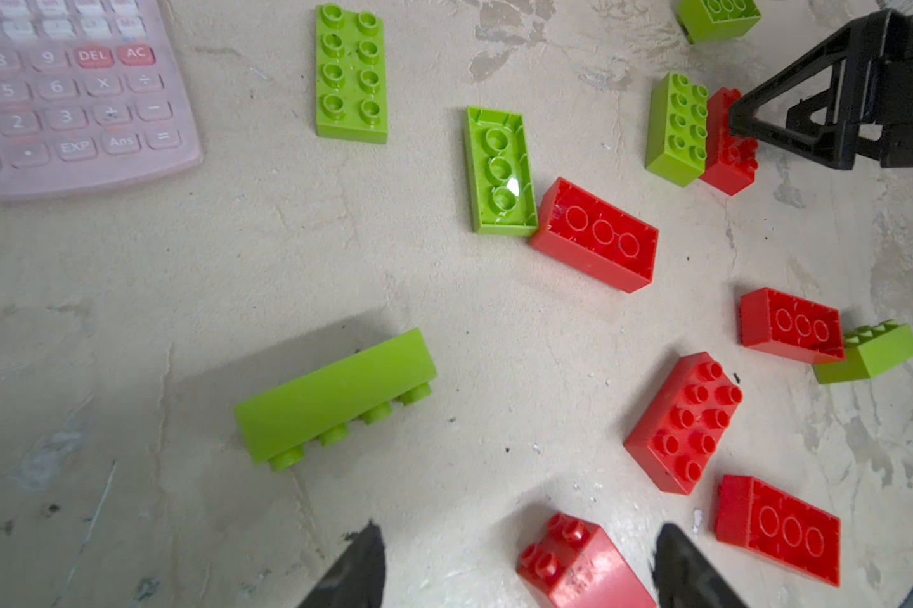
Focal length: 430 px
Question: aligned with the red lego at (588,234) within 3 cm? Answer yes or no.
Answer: No.

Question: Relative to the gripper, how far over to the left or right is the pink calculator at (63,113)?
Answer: Left by 16 cm.

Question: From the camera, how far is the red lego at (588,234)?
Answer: 22 cm.

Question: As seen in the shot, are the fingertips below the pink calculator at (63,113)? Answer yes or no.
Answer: Yes.

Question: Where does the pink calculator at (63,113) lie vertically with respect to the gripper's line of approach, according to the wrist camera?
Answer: Up by 7 cm.

